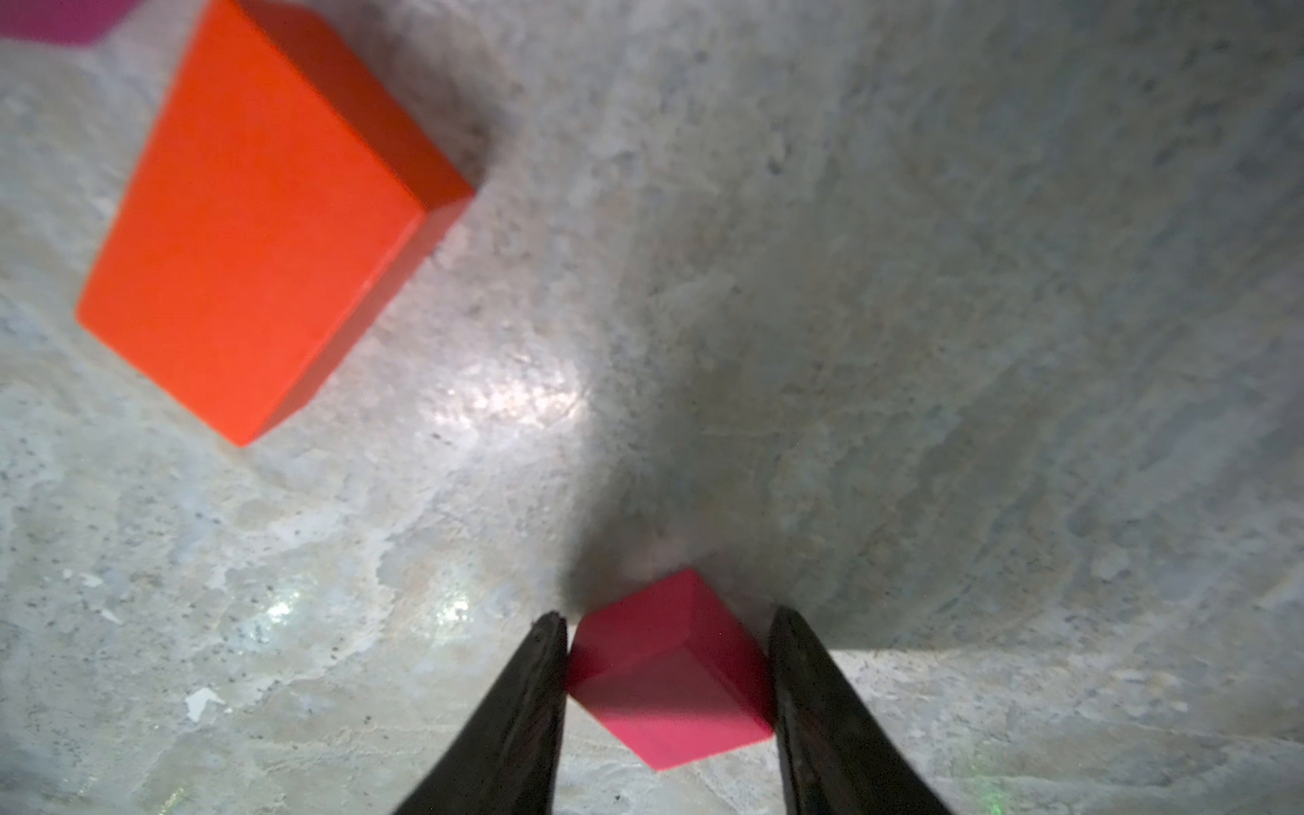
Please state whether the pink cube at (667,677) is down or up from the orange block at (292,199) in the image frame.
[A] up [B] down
B
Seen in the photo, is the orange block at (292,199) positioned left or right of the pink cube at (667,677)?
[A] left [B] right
A
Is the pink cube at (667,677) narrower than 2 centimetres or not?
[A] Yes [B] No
B
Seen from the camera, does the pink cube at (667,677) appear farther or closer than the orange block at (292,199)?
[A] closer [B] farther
B
